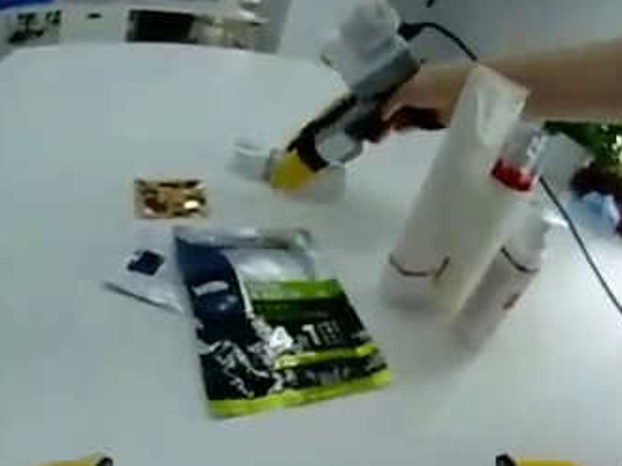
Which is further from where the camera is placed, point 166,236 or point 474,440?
point 166,236

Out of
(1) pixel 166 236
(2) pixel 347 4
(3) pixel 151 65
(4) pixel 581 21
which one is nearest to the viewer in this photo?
(1) pixel 166 236

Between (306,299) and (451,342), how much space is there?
0.12 m

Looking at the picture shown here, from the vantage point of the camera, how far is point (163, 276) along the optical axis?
0.844ft

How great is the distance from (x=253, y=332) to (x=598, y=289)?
518 millimetres

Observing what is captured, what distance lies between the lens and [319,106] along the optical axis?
2.318ft

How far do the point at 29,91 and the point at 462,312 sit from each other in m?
0.67

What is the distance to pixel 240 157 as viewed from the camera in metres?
0.42

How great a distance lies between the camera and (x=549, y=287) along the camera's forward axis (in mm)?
418

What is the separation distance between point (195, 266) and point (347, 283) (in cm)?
11.7

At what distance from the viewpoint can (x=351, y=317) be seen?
27.4cm

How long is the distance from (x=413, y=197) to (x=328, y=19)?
2548 mm

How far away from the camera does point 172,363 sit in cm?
20.7

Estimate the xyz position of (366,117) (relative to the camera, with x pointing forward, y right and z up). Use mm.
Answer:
(340, 49, 102)

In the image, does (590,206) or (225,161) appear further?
(590,206)

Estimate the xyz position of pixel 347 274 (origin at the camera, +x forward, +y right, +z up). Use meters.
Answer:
(0.320, 0.030, -0.033)

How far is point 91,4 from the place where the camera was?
172.7cm

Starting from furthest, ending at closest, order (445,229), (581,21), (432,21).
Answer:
(432,21), (581,21), (445,229)

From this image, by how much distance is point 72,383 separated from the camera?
0.17 meters

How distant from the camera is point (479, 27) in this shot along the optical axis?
248.5cm

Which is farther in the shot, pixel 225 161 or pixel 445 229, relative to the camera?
pixel 225 161

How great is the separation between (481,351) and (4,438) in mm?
329

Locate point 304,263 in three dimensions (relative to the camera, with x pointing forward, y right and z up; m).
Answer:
(0.311, -0.005, -0.023)
